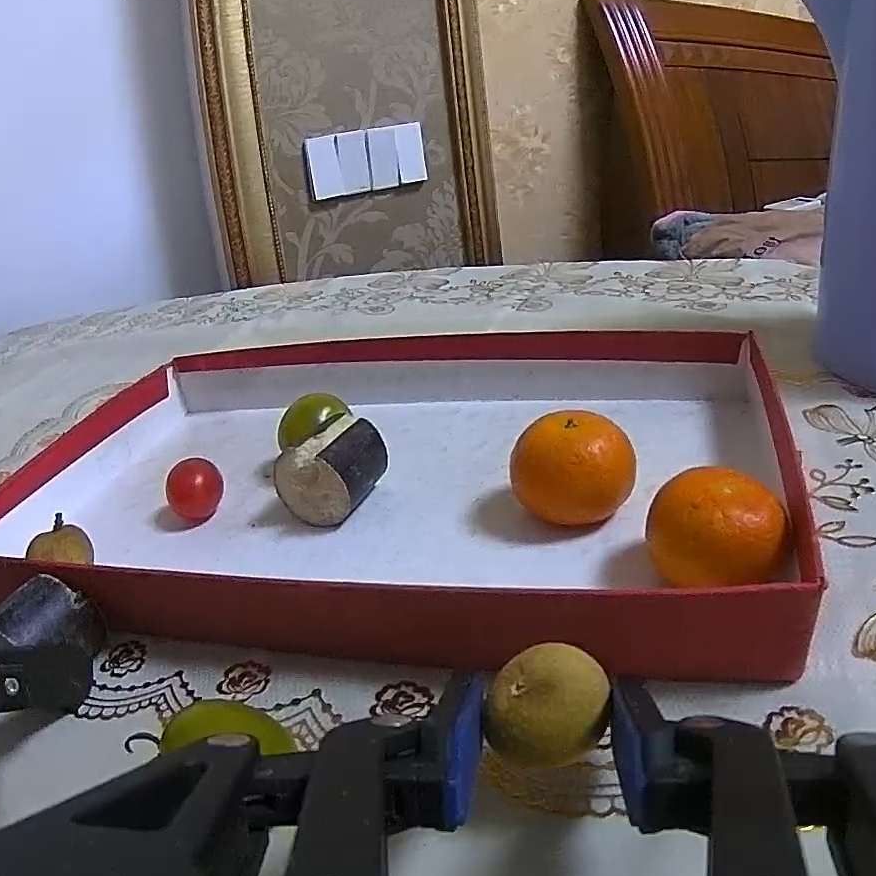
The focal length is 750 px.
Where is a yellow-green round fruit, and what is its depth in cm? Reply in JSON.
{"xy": [547, 705], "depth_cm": 13.1}
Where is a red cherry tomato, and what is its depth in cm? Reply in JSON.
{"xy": [192, 480], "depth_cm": 28.5}
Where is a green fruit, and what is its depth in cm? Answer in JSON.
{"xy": [308, 412], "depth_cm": 30.8}
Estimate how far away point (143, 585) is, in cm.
20.8
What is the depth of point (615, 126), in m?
1.165
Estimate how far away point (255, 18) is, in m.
0.786
